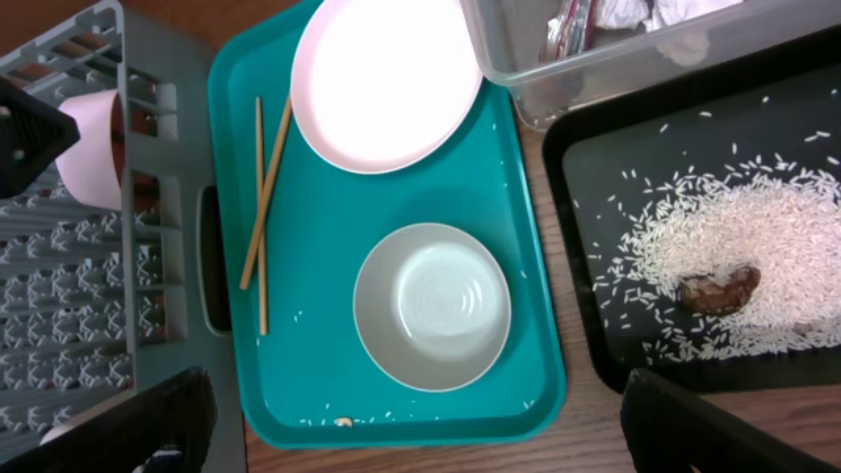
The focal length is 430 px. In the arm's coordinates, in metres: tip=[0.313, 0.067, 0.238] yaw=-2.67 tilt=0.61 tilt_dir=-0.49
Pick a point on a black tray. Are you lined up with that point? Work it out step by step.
Black tray: pixel (606, 139)
Spot straight below the gripper: (537, 301)
Gap right in the image ~ 0.049 m
Gap up in the image ~ 0.116 m
Image right, in the arm's axes = (cos(yaw), sin(yaw)) = (cos(-2.67), sin(-2.67)) = (-0.891, -0.454)
Image up, in the arm's axes = (-sin(yaw), cos(yaw)) = (0.454, -0.891)
Move = gap right * image right + gap up * image up = 0.049 * (-0.891, -0.454) + 0.116 * (0.454, -0.891) = (0.009, -0.126) m
Goal = tip + move = (0.313, 0.067) + (0.009, -0.126) = (0.322, -0.059) m
Length of the move = sqrt(0.009**2 + (-0.126)**2) = 0.126 m
Lined up (within 0.02 m)? 0.126 >= 0.02, so no
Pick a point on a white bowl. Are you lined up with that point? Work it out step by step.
White bowl: pixel (430, 294)
Spot straight below the gripper: (537, 301)
Gap right in the image ~ -0.085 m
Gap up in the image ~ 0.002 m
Image right, in the arm's axes = (cos(yaw), sin(yaw)) = (cos(-2.67), sin(-2.67)) = (-0.891, -0.454)
Image up, in the arm's axes = (-sin(yaw), cos(yaw)) = (0.454, -0.891)
Move = gap right * image right + gap up * image up = -0.085 * (-0.891, -0.454) + 0.002 * (0.454, -0.891) = (0.077, 0.037) m
Goal = tip + move = (0.313, 0.067) + (0.077, 0.037) = (0.390, 0.104) m
Length of the move = sqrt(0.077**2 + 0.037**2) = 0.085 m
Lined up (within 0.02 m)? 0.085 >= 0.02, so no
